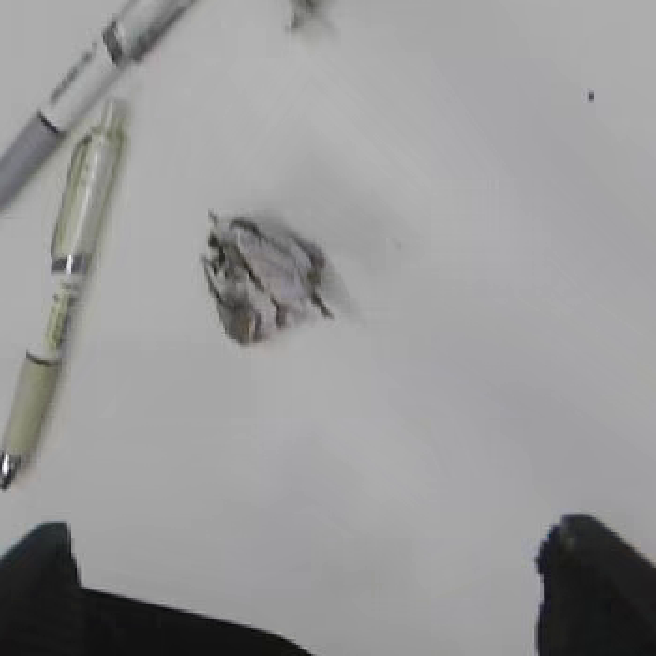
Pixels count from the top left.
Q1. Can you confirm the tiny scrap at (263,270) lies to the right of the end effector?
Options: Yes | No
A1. No

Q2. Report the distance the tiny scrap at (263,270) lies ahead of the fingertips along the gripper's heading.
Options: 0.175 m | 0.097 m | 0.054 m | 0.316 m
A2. 0.175 m

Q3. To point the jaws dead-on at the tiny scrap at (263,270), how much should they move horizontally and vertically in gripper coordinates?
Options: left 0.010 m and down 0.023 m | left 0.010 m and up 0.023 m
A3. left 0.010 m and down 0.023 m

